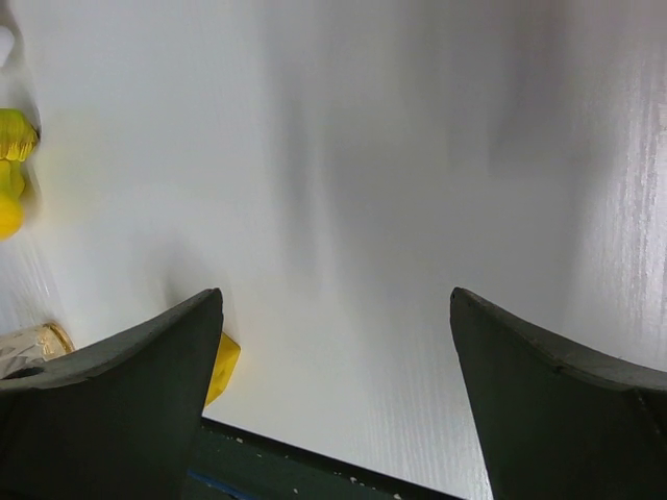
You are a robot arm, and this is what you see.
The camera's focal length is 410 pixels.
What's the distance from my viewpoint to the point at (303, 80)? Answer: 20.7 centimeters
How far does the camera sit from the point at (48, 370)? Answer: 7.9 centimeters
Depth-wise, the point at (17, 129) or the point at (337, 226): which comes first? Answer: The point at (337, 226)
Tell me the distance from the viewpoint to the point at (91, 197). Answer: 33.2 centimeters
